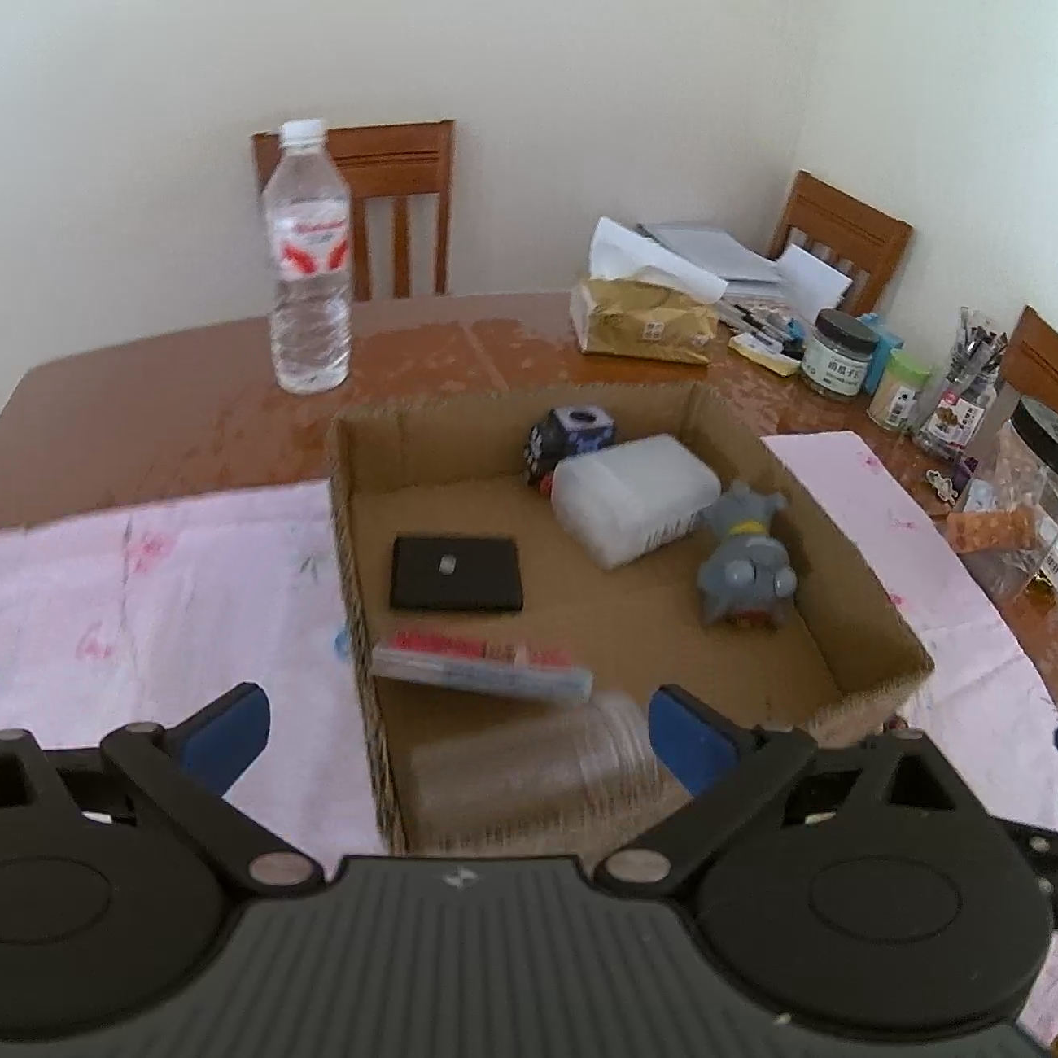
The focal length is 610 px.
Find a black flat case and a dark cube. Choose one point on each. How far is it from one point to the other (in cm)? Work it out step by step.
Black flat case: pixel (459, 574), depth ≈ 31.1 cm
Dark cube: pixel (569, 436), depth ≈ 34.4 cm
Gap across the image ≈ 10.1 cm
Depth gap = 34.4 - 31.1 = 3.3 cm
Total distance = sqrt(gap across the image^2 + depth gap^2) = sqrt(10.1^2 + 3.3^2) = 10.6 cm
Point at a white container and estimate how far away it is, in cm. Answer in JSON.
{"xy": [630, 497], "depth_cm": 31.3}
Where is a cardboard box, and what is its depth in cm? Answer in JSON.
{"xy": [866, 644], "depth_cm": 25.4}
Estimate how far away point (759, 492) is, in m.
0.331
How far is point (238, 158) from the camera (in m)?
0.923
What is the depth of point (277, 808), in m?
0.238
